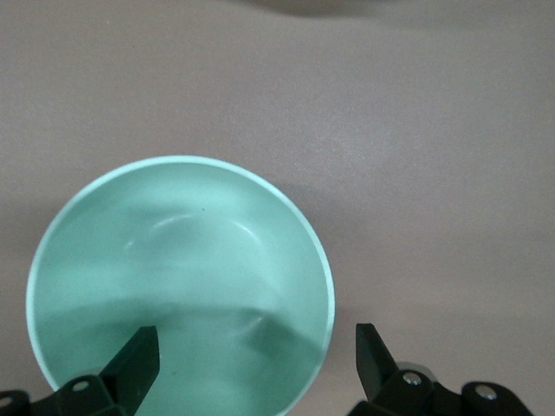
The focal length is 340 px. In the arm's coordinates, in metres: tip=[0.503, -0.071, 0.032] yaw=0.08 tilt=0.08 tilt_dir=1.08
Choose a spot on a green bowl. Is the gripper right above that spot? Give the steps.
Green bowl: at (179, 277)
Going straight down, the gripper lands at: (258, 314)
Offset right in the image ≈ -0.043 m
Offset up in the image ≈ 0.022 m
Image right, in the arm's axes = (cos(yaw), sin(yaw)) = (cos(0.08), sin(0.08)) = (0.997, 0.080)
Image up, in the arm's axes = (-sin(yaw), cos(yaw)) = (-0.080, 0.997)
Move = offset right × image right + offset up × image up = -0.043 × (0.997, 0.080) + 0.022 × (-0.080, 0.997) = (-0.045, 0.018) m
Target = tip + move = (0.503, -0.071) + (-0.045, 0.018) = (0.458, -0.053) m
Distance to move = √((-0.045)² + 0.018²) = 0.048 m
Lined up (within 0.02 m)? 0.048 ≥ 0.02, so no
